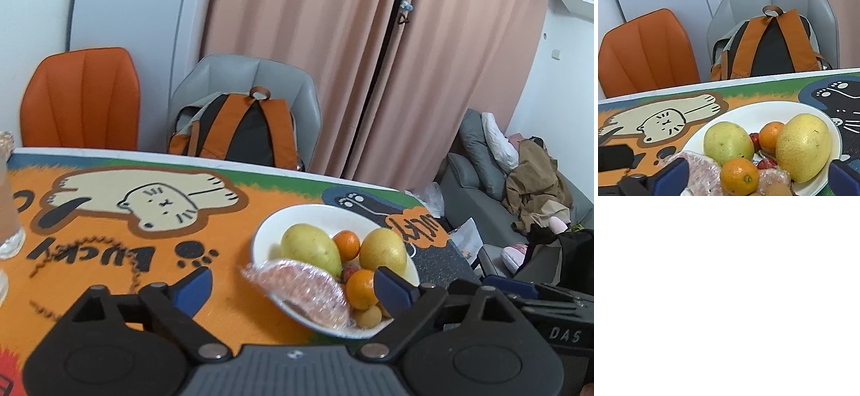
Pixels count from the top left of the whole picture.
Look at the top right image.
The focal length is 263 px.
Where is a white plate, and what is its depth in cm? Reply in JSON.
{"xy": [746, 114], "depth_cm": 38.8}
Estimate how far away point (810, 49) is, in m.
0.731
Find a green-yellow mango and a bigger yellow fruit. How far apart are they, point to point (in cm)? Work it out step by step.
Green-yellow mango: pixel (728, 143), depth ≈ 29.8 cm
Bigger yellow fruit: pixel (802, 152), depth ≈ 26.3 cm
Difference in the image plane ≈ 8.0 cm
Depth difference = 29.8 - 26.3 = 3.5 cm
Straight-line distance = sqrt(difference in the image plane^2 + depth difference^2) = sqrt(8.0^2 + 3.5^2) = 8.7 cm
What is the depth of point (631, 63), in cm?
112.3
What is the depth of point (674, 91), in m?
0.628
